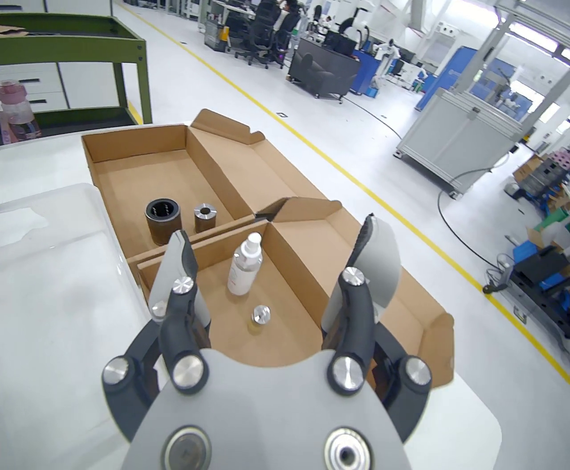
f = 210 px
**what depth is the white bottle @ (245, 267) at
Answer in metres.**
0.283 metres

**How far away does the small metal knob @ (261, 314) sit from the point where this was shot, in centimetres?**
29.3 centimetres

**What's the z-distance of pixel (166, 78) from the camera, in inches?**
86.7 inches

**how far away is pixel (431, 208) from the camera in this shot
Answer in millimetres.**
2020 millimetres

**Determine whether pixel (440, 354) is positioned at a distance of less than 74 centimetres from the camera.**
yes

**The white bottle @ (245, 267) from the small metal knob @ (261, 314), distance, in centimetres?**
7.1 centimetres

